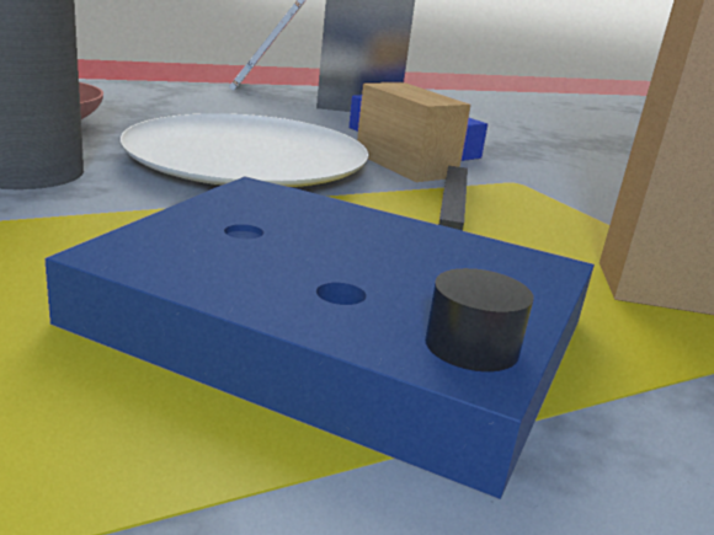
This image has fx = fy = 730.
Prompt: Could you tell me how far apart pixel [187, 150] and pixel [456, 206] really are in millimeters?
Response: 216 mm

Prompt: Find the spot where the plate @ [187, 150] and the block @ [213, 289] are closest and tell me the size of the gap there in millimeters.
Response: 43 mm

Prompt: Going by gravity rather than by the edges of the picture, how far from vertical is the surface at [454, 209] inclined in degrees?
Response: 90°

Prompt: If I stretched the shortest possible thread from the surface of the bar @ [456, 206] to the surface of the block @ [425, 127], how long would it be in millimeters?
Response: 4 mm

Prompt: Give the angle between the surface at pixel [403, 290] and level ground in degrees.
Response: 0°

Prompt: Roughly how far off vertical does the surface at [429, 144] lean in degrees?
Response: 1°

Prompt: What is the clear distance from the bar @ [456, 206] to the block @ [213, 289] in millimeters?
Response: 65 mm

